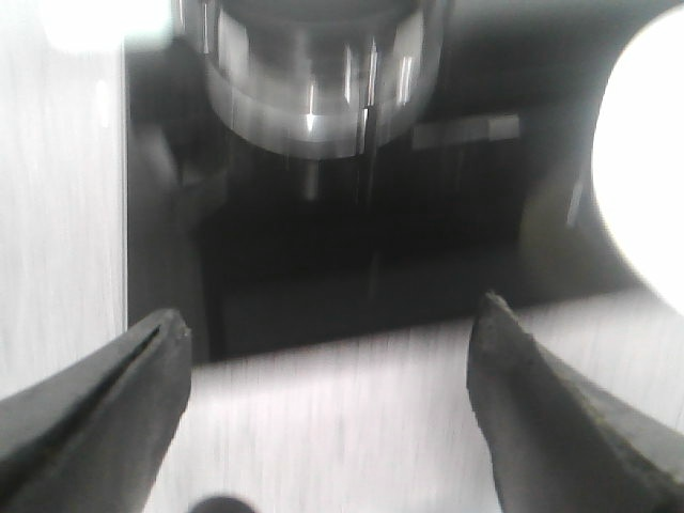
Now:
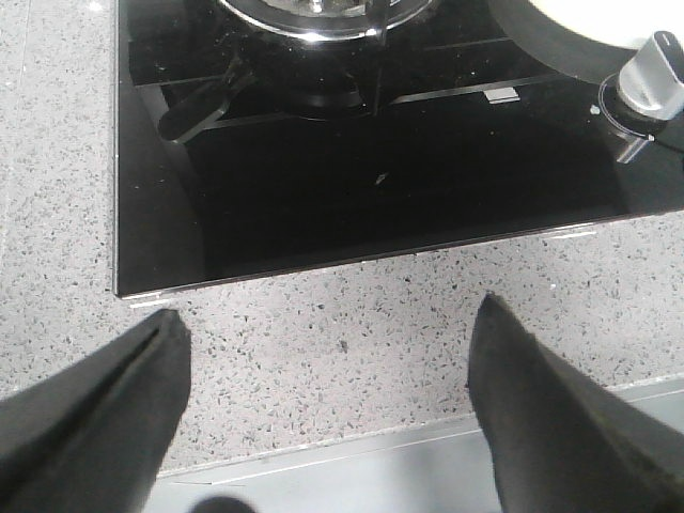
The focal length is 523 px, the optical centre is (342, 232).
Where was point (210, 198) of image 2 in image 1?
[213, 275]
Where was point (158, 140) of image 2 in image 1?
[163, 217]
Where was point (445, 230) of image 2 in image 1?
[436, 306]
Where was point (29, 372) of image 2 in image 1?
hidden
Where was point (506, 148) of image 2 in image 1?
[493, 222]
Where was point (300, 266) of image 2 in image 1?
[300, 344]
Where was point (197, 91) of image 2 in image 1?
[200, 167]
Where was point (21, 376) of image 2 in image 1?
hidden
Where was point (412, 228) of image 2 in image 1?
[405, 304]
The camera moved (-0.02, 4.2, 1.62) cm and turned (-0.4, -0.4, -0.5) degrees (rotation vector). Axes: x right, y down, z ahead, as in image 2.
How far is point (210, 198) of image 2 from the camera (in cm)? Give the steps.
Match in image 1: (213, 275)
Lens distortion: small
With the camera's turn undone = (213, 275) rotated by (0.4, 0.4, 0.5) degrees = (217, 270)
Parallax in y = 270 − 198 = 72 px
Pixels from centre = 270 − 232 = 38 px
Depth = (focal length × move down − pixels from centre × move ahead) / parallax = (523 × 4.2 − 38 × 1.62) / 72 = (2196.6 − 61.56) / 72 = 2135.04 / 72 = 29.7 cm
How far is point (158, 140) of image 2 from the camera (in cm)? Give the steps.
Match in image 1: (163, 217)
Lens distortion: small
With the camera's turn undone = (163, 217) rotated by (0.4, 0.4, 0.5) degrees = (167, 212)
Parallax in y = 212 − 140 = 72 px
Pixels from centre = 212 − 232 = -20 px
Depth = (focal length × move down − pixels from centre × move ahead) / parallax = (523 × 4.2 − (-20) × 1.62) / 72 = (2196.6 − (-32.4)) / 72 = 2229 / 72 = 31.0 cm
